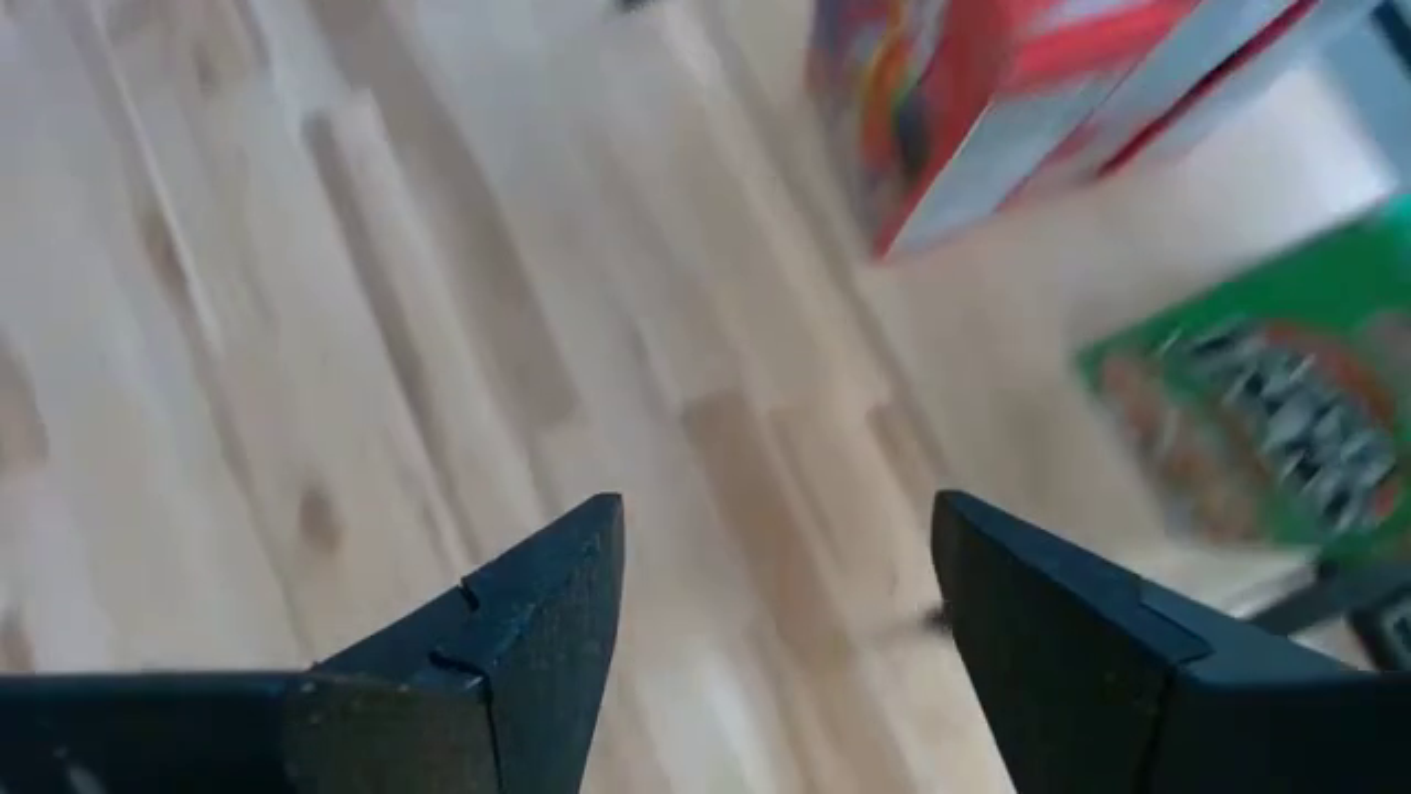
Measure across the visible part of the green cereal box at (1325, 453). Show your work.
True span ≈ 7.1 cm
Edge pixels: (1240, 277), (1373, 553)
Span in the image = √((1373 − 1240)² + (553 − 277)²) = 306 px
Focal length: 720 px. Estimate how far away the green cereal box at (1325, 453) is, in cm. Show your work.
Depth = focal length × true span ÷ span in the image = 720 × 7.1 ÷ 306 = 16.7 cm
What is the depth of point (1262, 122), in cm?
26.0
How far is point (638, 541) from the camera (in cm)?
37.8
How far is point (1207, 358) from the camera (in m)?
0.186
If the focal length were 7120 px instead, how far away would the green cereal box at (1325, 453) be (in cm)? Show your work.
Depth = focal length × true span ÷ span in the image = 7120 × 7.1 ÷ 306 = 165.2 cm
